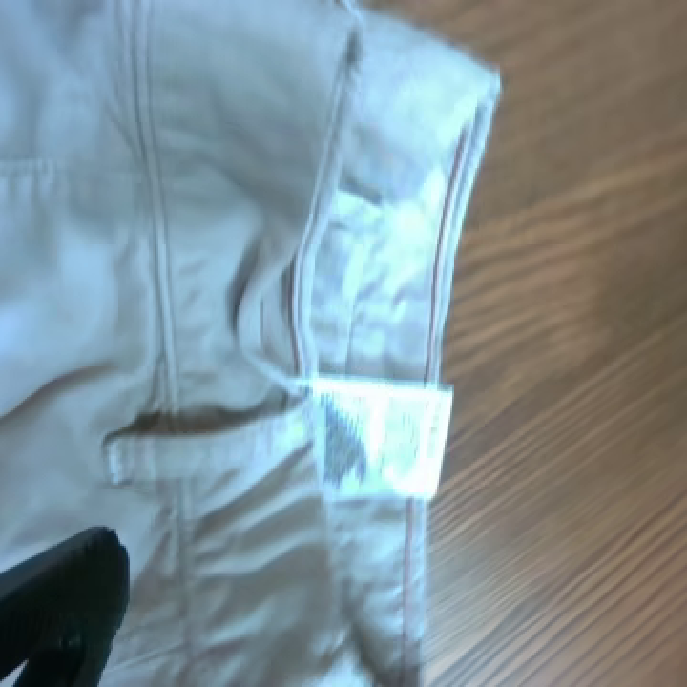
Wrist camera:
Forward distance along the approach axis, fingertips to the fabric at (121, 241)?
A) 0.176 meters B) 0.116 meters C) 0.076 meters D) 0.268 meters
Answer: B
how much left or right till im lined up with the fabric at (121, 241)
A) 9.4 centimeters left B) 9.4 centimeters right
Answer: A
